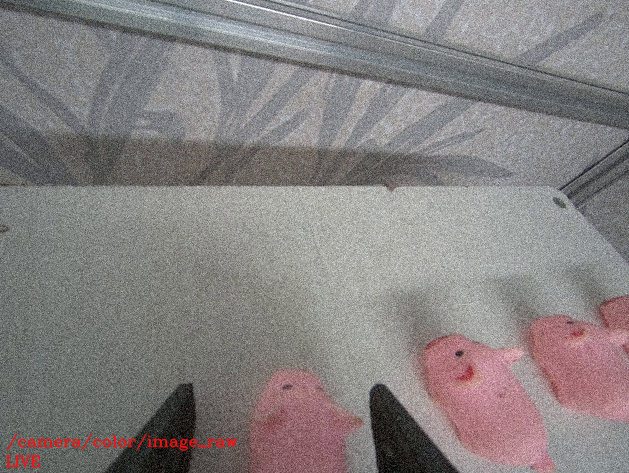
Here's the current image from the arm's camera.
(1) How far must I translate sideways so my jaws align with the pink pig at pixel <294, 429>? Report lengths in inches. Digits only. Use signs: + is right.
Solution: 0.1
